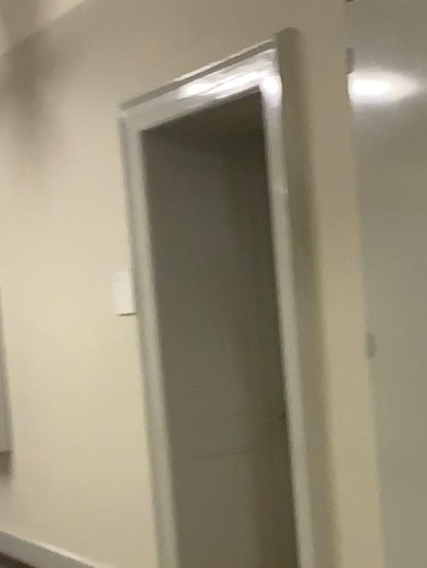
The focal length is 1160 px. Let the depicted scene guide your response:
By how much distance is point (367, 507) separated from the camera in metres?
4.05

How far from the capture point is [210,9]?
190 inches

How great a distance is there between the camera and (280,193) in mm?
4372

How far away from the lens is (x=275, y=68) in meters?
4.38

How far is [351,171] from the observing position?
158 inches

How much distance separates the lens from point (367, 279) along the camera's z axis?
13.1 feet

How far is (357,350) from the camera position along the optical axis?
407 centimetres
